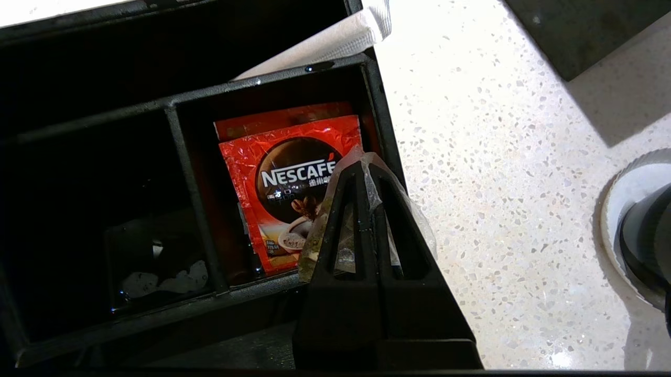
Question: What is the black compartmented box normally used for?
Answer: Organizing small items

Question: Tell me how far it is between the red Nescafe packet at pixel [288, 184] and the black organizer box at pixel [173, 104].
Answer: I'd say 5.9 centimeters.

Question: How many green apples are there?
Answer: Zero

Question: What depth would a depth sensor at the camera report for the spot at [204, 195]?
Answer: I'd say 13.9 centimeters.

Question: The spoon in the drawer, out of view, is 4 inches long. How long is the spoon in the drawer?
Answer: The spoon in the drawer is 4 inches long.

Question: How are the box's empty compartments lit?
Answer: Very dark, in deep shadow

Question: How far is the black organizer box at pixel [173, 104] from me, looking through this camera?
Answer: Depth: 13.2 centimeters.

